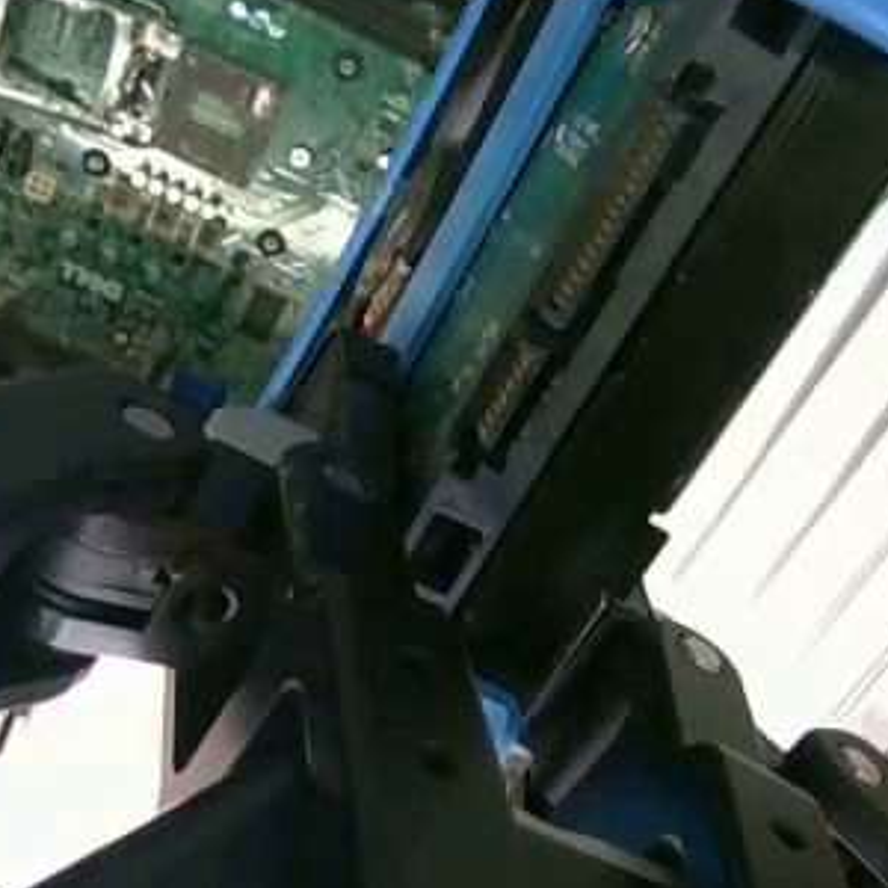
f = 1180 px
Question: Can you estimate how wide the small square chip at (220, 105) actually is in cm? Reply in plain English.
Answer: It measures about 4.2 cm.

